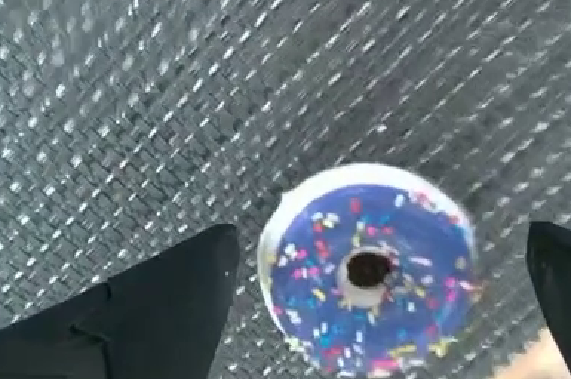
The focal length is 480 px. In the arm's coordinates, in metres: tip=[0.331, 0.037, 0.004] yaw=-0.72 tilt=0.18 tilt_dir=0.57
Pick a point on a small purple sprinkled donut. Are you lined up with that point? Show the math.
Small purple sprinkled donut: pixel (366, 269)
Going straight down, the gripper lands at: (387, 247)
Error right in the image: about -0.005 m
Error up in the image: about -0.003 m
Image right, in the arm's axes = (cos(yaw), sin(yaw)) = (cos(-0.72), sin(-0.72)) = (0.752, -0.659)
Image up, in the arm's axes = (-sin(yaw), cos(yaw)) = (0.659, 0.752)
Move = error right * image right + error up * image up = -0.005 * (0.752, -0.659) + (-0.003) * (0.659, 0.752) = (-0.006, 0.001) m
New position = tip + move = (0.331, 0.037) + (-0.006, 0.001) = (0.325, 0.038) m
Distance to move = sqrt((-0.006)^2 + 0.001^2) = 0.006 m
Lined up (within 0.02 m)? 0.006 < 0.02, so yes
